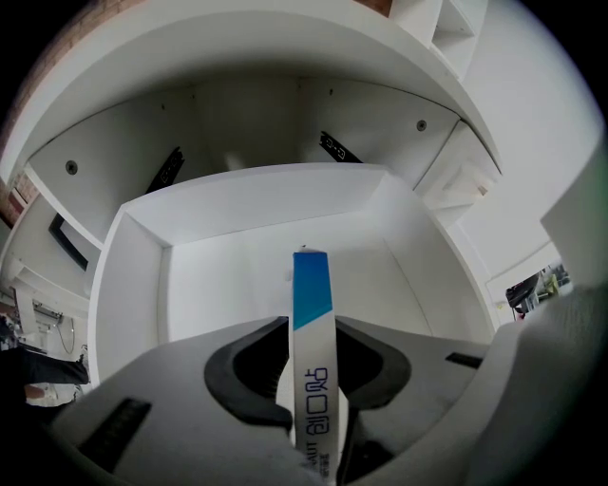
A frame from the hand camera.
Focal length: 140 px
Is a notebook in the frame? no
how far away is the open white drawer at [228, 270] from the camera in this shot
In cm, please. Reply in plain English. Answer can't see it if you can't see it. Depth: 15.2 centimeters.
